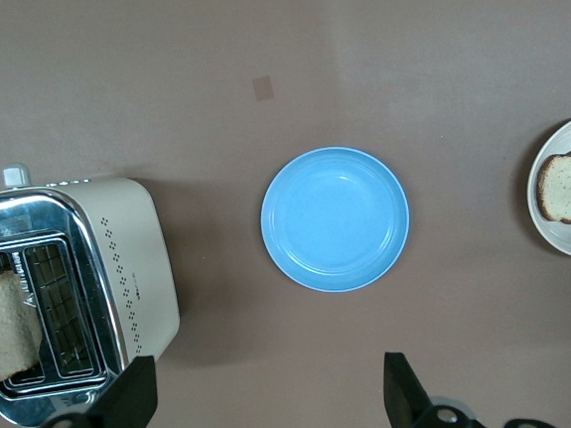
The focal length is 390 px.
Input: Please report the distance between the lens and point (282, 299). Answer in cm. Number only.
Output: 56.2
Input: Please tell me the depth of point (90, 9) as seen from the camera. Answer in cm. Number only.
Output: 51.3
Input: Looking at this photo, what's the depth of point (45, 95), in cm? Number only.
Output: 53.4
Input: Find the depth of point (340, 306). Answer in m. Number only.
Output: 0.559
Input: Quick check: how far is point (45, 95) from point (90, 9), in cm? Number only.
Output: 13.2
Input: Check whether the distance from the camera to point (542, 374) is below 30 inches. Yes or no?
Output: Yes
